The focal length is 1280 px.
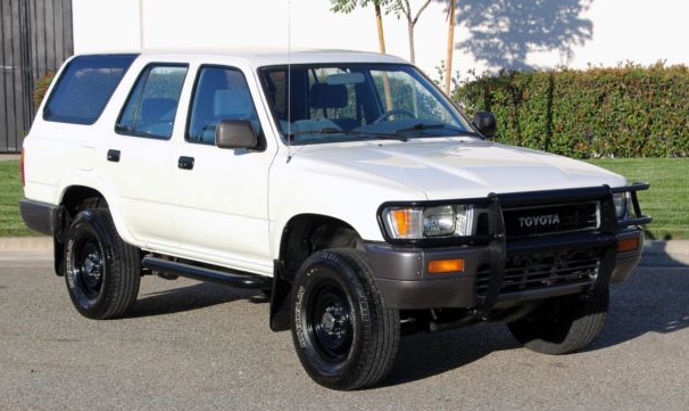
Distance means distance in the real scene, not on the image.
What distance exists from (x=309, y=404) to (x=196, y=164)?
6.46ft

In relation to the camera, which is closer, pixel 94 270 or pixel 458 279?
pixel 458 279

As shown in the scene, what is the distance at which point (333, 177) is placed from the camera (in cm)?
698

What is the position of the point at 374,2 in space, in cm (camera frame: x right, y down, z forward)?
(42, -279, 1763)

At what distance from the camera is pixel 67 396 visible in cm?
693

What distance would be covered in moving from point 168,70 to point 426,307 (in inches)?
118

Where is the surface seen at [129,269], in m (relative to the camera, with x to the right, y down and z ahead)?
(-1.50, 0.44, 8.90)

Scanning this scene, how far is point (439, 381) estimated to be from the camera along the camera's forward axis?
23.8 feet

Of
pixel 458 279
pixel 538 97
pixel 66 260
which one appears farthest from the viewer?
pixel 538 97

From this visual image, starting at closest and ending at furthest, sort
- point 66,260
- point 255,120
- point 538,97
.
point 255,120 < point 66,260 < point 538,97

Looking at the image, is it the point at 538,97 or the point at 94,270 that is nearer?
the point at 94,270

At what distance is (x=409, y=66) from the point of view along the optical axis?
346 inches

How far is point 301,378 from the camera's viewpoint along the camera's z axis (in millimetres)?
7346

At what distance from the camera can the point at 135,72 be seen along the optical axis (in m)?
8.95

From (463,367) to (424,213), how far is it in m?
1.45

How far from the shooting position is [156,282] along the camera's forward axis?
422 inches

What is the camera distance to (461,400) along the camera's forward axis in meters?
6.84

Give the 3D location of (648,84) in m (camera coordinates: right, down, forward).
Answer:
(4.42, -1.75, 18.63)

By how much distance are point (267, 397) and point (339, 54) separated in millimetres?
2618

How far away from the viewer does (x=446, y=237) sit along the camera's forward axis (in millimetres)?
6564

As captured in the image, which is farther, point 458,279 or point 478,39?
point 478,39

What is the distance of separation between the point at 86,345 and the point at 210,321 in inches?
42.6

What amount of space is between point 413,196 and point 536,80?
12.7m
